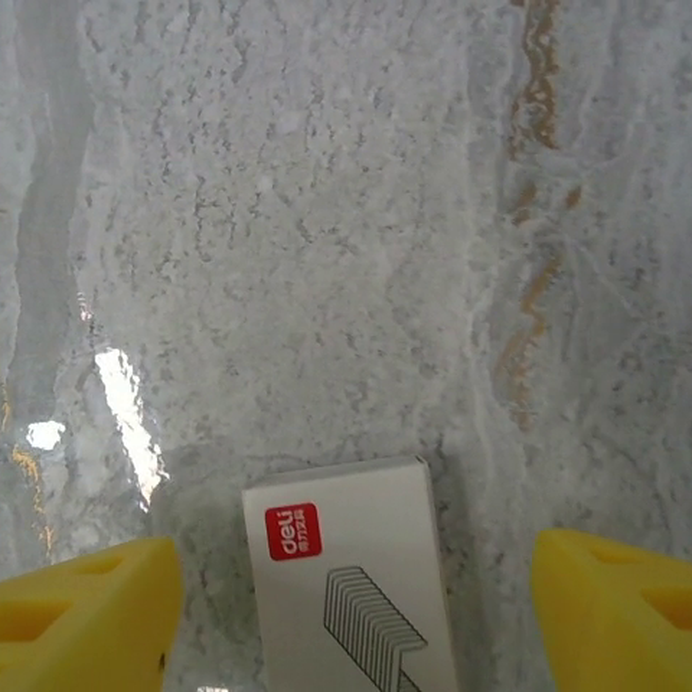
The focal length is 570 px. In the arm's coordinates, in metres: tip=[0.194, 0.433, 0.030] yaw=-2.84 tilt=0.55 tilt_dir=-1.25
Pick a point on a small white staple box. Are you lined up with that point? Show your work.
Small white staple box: pixel (342, 537)
Where the gripper would land: (355, 559)
Error right in the picture ≈ -0.002 m
Error up in the picture ≈ 0.004 m
Picture right, in the arm's axes = (cos(yaw), sin(yaw)) = (cos(-2.84), sin(-2.84)) = (-0.955, -0.297)
Picture up, in the arm's axes = (-sin(yaw), cos(yaw)) = (0.297, -0.955)
Move = error right × picture right + error up × picture up = -0.002 × (-0.955, -0.297) + 0.004 × (0.297, -0.955) = (0.003, -0.003) m
Target = tip + move = (0.194, 0.433) + (0.003, -0.003) = (0.197, 0.430) m
Length of the move = √(0.003² + (-0.003)²) = 0.004 m
Lined up (within 0.02 m)? 0.004 < 0.02, so yes
